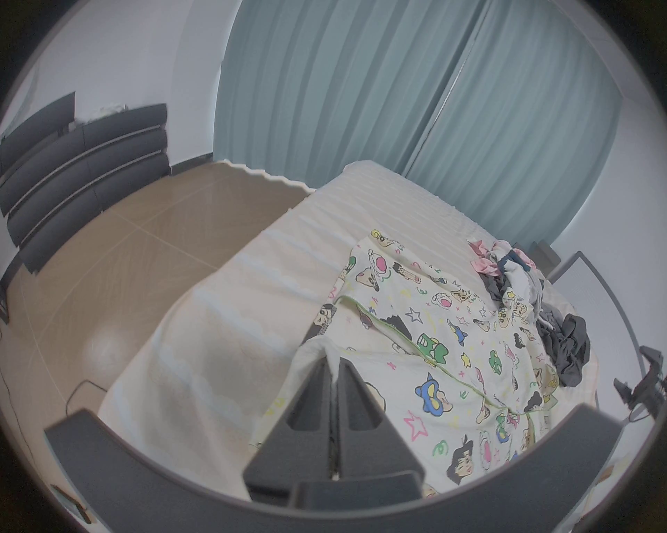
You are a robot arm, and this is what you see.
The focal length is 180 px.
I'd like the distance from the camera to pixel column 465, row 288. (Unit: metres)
Approximately 0.315 metres.

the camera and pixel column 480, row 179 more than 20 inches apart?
Yes.

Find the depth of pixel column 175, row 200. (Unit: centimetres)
86.4 centimetres or so.

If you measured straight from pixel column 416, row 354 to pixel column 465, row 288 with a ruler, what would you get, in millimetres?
~219 millimetres

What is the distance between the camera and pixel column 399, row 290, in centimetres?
Estimated at 27.3 centimetres.

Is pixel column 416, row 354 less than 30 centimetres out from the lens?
Yes.

